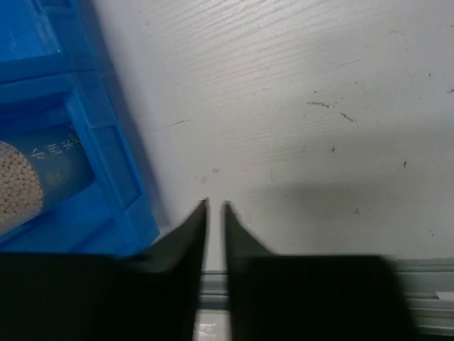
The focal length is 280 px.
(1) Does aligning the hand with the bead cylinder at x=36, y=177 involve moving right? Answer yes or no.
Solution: No
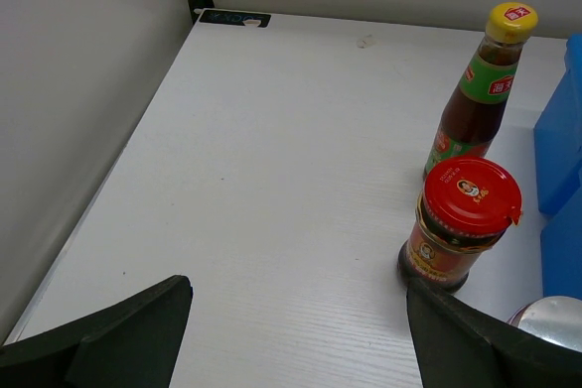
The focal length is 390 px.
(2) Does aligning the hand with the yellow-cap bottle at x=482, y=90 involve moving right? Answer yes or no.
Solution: Yes
